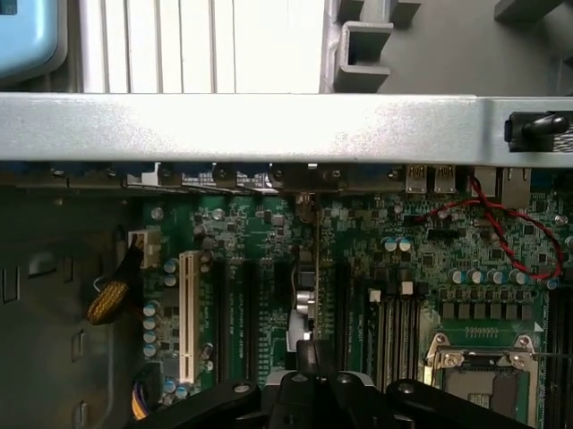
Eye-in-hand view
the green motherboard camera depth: 236 millimetres
